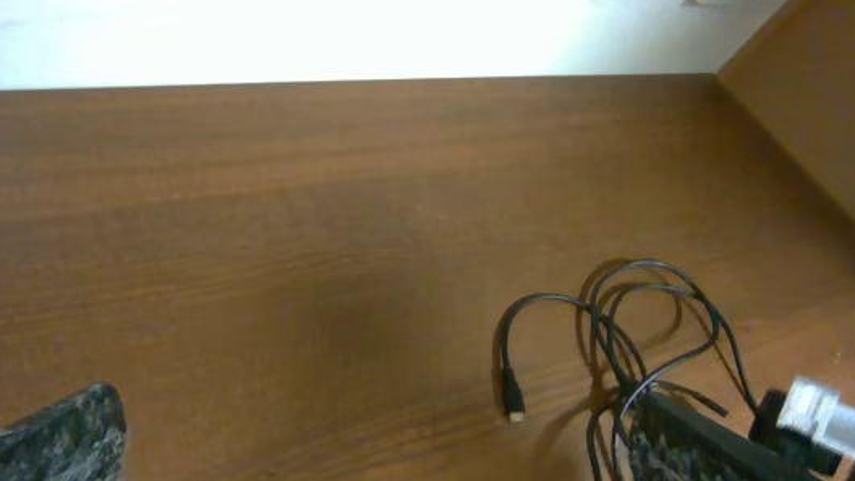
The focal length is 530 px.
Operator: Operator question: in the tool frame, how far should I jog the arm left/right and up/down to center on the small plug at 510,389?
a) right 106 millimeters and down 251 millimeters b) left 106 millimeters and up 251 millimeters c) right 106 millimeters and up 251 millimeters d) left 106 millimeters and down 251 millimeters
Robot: a)
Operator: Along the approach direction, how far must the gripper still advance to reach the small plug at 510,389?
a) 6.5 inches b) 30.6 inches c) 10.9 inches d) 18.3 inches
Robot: c)
